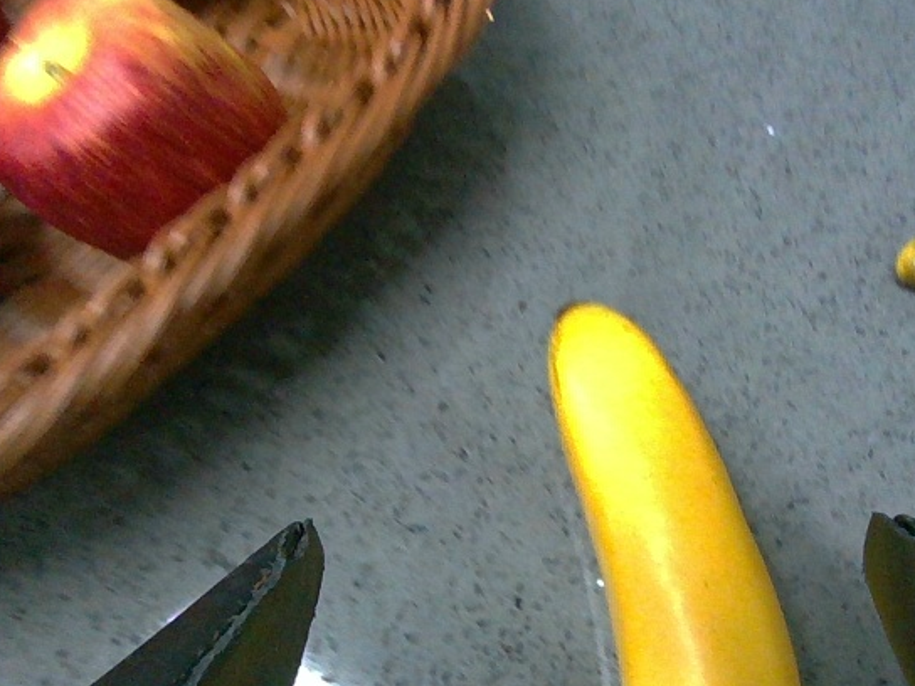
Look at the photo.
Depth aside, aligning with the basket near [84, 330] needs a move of 10.0 centimeters to the left and 0.9 centimeters up.
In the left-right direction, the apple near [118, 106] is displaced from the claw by 10.3 centimeters to the left.
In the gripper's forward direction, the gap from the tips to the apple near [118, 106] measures 9.3 centimeters.
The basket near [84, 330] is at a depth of 14.1 centimeters.
